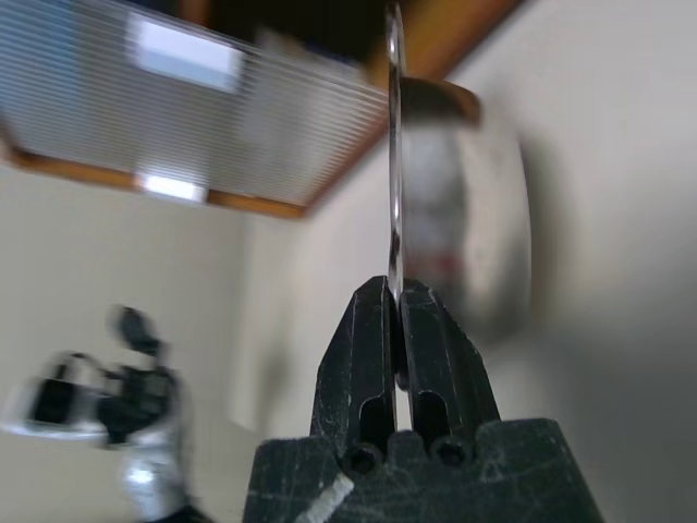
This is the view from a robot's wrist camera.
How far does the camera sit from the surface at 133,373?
about 405 millimetres

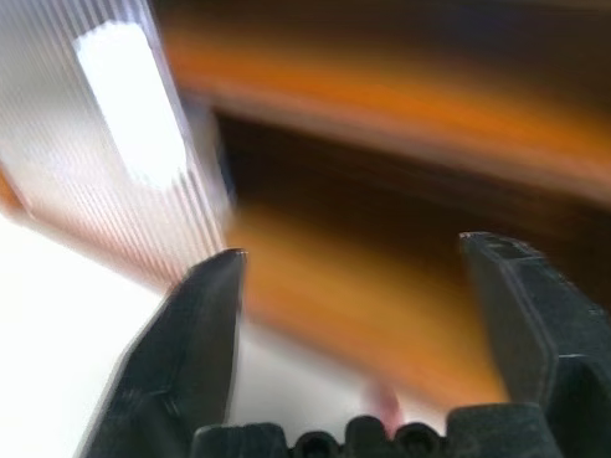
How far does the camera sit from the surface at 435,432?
about 64 millimetres

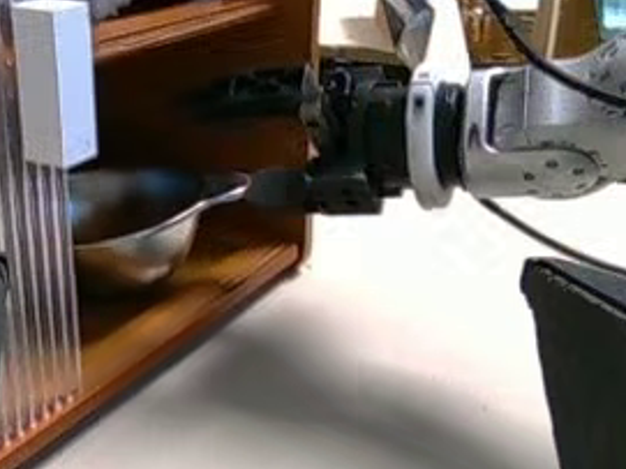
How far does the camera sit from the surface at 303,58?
about 510 millimetres

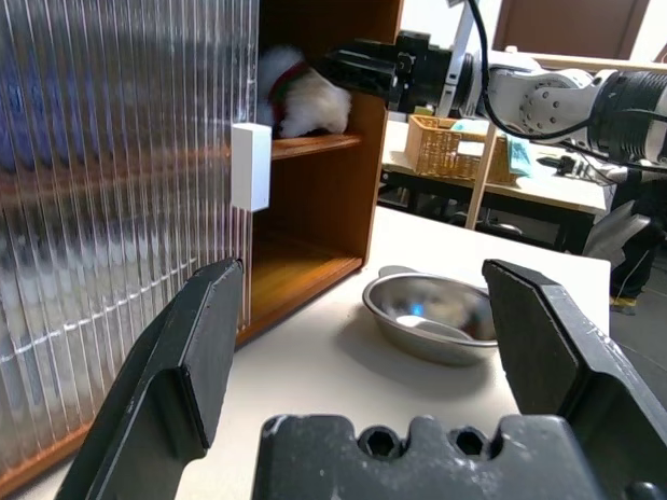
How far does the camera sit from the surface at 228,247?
about 331 millimetres

